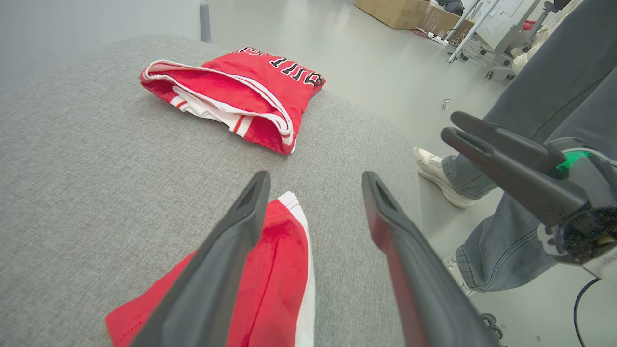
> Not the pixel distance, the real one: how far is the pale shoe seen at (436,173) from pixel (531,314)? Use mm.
483 mm
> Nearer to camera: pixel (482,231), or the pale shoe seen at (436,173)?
pixel (482,231)
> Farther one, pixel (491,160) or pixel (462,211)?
pixel (462,211)
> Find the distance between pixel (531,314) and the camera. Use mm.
638 mm
